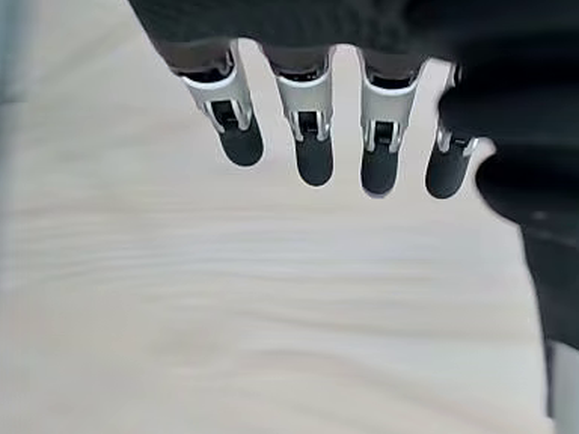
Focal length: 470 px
How much distance separates the camera from the point at (76, 204)? No need to be exact. Say it as you would aloud.

five hundred twenty-four millimetres

Judging from the image, how far is the point at (548, 400) from the point at (570, 264)? No need to be exact. Say it as you would aloud.

twenty-eight millimetres

Is the point at (379, 400) nearer to the camera than the point at (346, 8), or the other way round?

the point at (346, 8)

